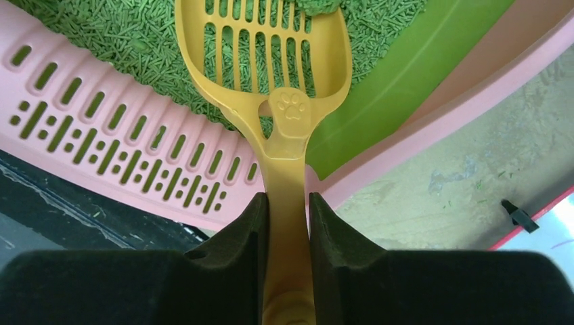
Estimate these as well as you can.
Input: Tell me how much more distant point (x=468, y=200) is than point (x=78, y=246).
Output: Point (x=468, y=200) is farther by 4.6 cm.
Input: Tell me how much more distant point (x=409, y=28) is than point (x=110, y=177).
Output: Point (x=409, y=28) is farther by 4.5 cm.
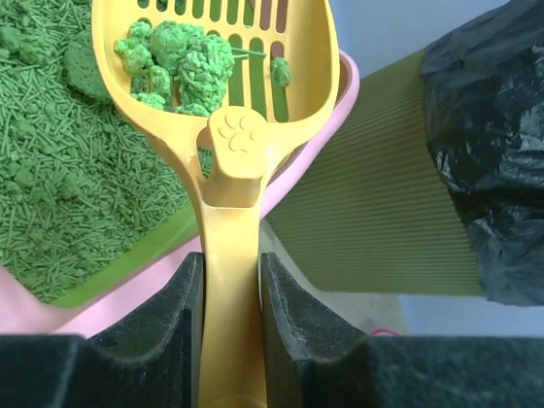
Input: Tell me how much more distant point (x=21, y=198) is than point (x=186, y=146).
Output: Point (x=21, y=198) is farther by 9.4 cm.
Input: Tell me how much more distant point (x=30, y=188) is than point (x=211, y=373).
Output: Point (x=30, y=188) is farther by 12.6 cm.
